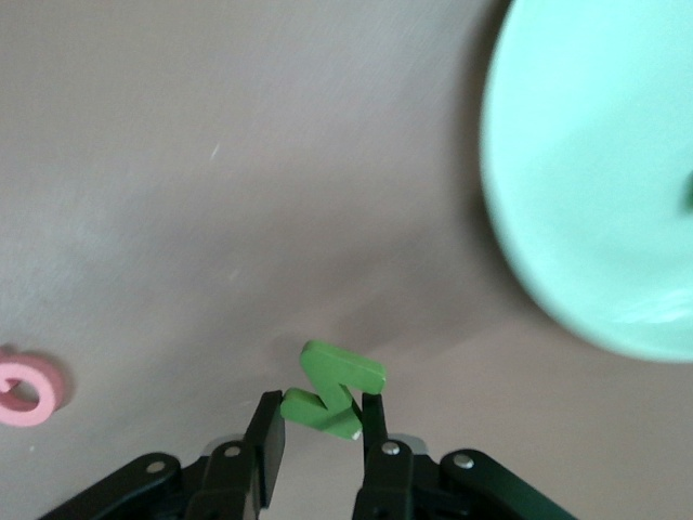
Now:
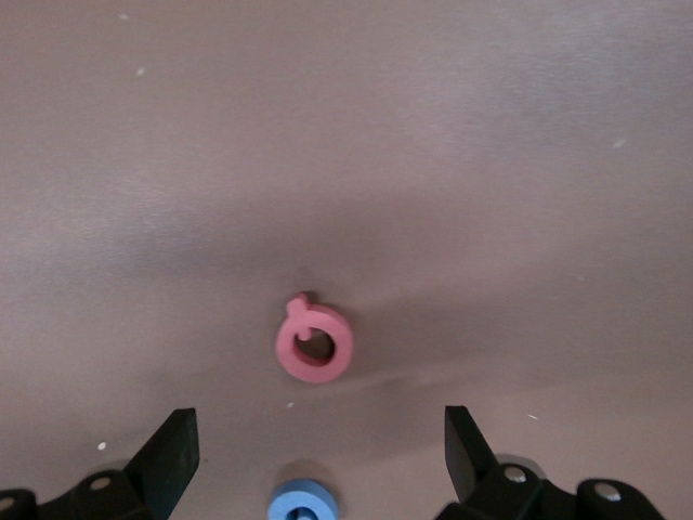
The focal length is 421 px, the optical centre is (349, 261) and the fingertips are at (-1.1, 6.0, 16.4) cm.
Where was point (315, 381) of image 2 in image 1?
[30, 424]
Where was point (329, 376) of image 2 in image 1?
[41, 417]
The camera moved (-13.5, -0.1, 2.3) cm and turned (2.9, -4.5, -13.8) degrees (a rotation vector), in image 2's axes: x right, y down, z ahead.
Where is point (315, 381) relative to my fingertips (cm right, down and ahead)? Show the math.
Match in image 1: (30, 424)
Lens distortion: small
Without the rotation = (30, 424) rotated by (-2.9, 4.5, 13.8) degrees = (44, 364)
Shift in x = 44 - 315 = -271 px
Pixels from centre = 44 - 349 = -305 px
Depth = (focal length · move right - pixels from centre · move ahead) / shift = (421 · (-13.5) - (-305) · 2.3) / (-271) = (-5683.5 - (-701.5)) / (-271) = -4982 / (-271) = 18.4 cm
Right of the camera = (x - centre x) · depth / focal length = (315 - 349) · 18.4 / 421 = -1.5 cm
Down from the camera = (y - centre y) · depth / focal length = (381 - 261) · 18.4 / 421 = 5.2 cm
Offset = (right, down, depth) - fingertips = (-1.5, 5.2, 18.4) - (-1.1, 6.0, 16.4) = (-0.4, -0.8, 2.0) cm
Between the fingers? no
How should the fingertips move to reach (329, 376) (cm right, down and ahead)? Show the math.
Match in image 1: (41, 417)
Lens distortion: small
Without the rotation = (41, 417) rotated by (-2.9, 4.5, 13.8) degrees = (56, 360)
Shift in x = 56 - 329 = -273 px
Pixels from centre = 56 - 349 = -293 px
Depth = (focal length · move right - pixels from centre · move ahead) / shift = (421 · (-13.5) - (-293) · 2.3) / (-273) = (-5683.5 - (-673.9)) / (-273) = -5009.6 / (-273) = 18.4 cm
Right of the camera = (x - centre x) · depth / focal length = (329 - 349) · 18.4 / 421 = -0.9 cm
Down from the camera = (y - centre y) · depth / focal length = (376 - 261) · 18.4 / 421 = 5.0 cm
Offset = (right, down, depth) - fingertips = (-0.9, 5.0, 18.4) - (-1.1, 6.0, 16.4) = (0.2, -1.0, 2.0) cm
Between the fingers? no
